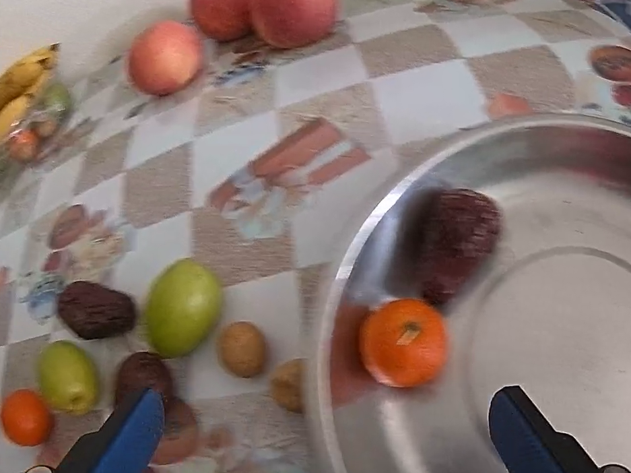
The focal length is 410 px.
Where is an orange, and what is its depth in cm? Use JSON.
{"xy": [401, 339], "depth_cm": 15.4}
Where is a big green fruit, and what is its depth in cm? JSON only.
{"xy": [184, 299], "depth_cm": 19.1}
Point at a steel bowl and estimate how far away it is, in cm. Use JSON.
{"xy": [629, 296], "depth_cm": 15.7}
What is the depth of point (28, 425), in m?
0.197
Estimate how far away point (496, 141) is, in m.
0.180
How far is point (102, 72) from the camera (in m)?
0.423
